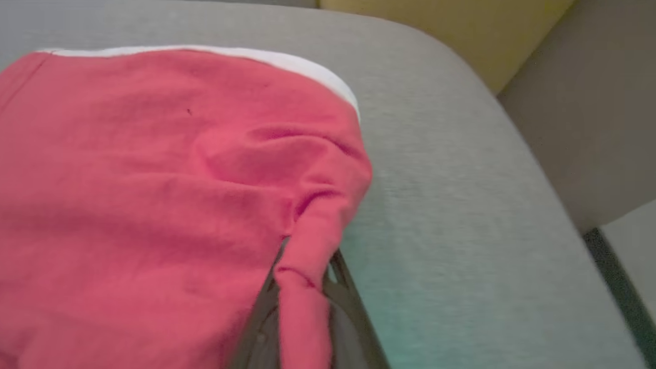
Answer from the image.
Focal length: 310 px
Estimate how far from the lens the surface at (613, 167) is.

roughly 40.0 cm

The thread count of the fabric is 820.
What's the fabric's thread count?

It is 820.

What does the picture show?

A reddish-pink cloth with a white edge lies on a grey surface, its fabric bunched up at a dark gripper.

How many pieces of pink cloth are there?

There is one piece of pink cloth.

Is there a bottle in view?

No, there isn't.

